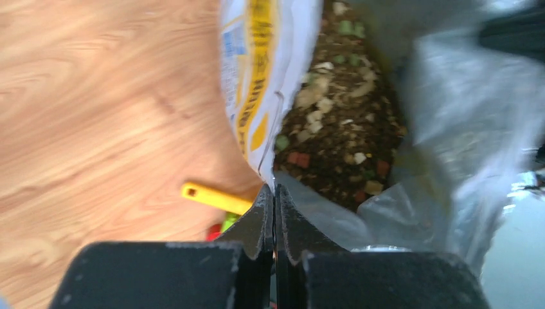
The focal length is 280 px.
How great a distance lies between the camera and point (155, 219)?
1.323ft

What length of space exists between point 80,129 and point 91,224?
0.135m

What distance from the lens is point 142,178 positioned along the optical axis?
1.283 ft

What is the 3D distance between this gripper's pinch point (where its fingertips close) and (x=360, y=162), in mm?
175

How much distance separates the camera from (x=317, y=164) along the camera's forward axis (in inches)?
11.71

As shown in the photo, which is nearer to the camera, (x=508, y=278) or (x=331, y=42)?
(x=331, y=42)

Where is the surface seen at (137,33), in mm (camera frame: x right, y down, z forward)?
(-184, -162, 361)

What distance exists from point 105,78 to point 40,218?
0.211m

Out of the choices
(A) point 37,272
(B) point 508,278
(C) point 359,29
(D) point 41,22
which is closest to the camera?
(C) point 359,29

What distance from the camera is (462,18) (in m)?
0.165

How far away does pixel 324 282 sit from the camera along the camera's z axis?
1.22 inches

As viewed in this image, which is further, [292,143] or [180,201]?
[180,201]

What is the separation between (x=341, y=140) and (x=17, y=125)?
0.407 m

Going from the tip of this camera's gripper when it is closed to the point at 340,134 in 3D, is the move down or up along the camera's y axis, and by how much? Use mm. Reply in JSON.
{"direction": "up", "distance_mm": 41}

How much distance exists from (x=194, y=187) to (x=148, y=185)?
0.070 meters

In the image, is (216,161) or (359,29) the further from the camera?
(216,161)

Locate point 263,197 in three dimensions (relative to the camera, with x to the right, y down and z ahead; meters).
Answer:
(-0.006, 0.018, 0.121)

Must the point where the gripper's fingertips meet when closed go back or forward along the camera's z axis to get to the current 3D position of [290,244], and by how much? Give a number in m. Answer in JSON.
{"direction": "back", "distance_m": 0.074}

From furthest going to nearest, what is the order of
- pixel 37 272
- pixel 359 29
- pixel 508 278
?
pixel 508 278, pixel 37 272, pixel 359 29

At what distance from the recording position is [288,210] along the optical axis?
105 millimetres

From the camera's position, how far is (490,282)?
1.753 ft

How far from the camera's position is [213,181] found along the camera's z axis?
409mm

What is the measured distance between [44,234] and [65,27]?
0.278 meters

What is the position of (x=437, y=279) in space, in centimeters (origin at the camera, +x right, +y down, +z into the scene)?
(1.8, 1.4, 3.1)

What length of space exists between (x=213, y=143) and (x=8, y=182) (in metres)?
0.269

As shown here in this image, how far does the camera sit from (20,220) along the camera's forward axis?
37.1 centimetres

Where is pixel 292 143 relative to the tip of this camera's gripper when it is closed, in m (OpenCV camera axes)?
(0.017, -0.032, 0.145)
